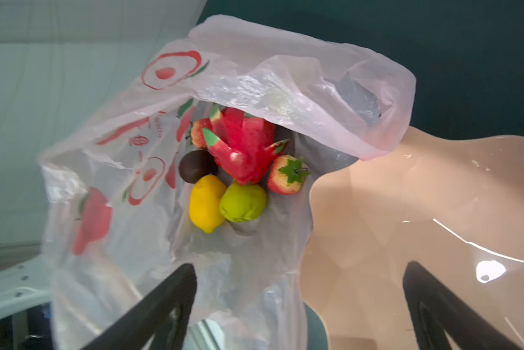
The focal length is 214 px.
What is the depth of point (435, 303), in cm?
7.2
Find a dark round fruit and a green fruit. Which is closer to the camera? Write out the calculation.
Dark round fruit: pixel (196, 165), depth ≈ 36.5 cm
Green fruit: pixel (243, 202), depth ≈ 30.2 cm
Comparison: 30.2 < 36.5
Closer to the camera: green fruit
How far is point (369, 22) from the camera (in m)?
0.31
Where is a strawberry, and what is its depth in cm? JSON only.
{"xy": [286, 175], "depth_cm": 28.0}
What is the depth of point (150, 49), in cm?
51.5
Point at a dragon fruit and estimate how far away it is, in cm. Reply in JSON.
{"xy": [245, 147], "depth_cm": 28.4}
